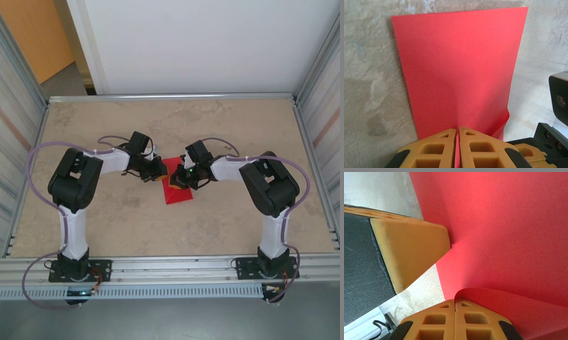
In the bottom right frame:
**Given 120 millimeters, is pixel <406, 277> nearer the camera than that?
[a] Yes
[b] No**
a

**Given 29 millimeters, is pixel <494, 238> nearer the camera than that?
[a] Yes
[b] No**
b

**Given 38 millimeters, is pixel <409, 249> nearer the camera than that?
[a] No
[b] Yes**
a

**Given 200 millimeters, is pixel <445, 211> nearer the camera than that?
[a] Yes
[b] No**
a

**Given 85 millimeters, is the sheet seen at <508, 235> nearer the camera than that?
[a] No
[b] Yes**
b

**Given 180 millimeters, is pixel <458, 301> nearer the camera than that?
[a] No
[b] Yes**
b

